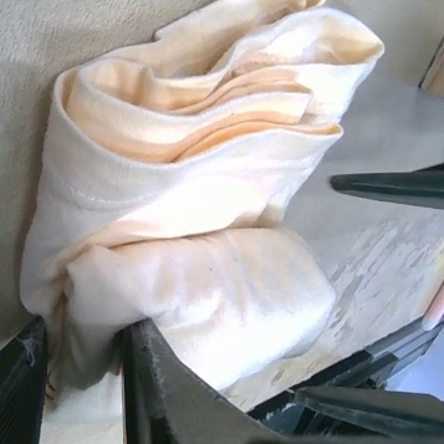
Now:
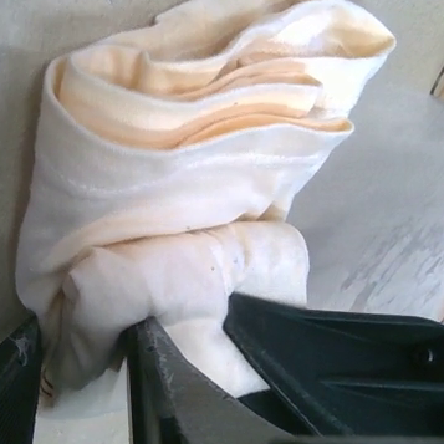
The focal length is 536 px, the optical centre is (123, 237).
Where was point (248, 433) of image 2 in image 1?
on the gripper
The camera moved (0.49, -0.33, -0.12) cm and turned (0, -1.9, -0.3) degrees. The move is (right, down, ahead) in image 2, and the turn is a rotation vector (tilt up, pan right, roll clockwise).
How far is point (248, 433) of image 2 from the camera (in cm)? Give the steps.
Same point in image 1: it moves with the camera, so can't triangulate
Estimated depth ≈ 7.4 cm
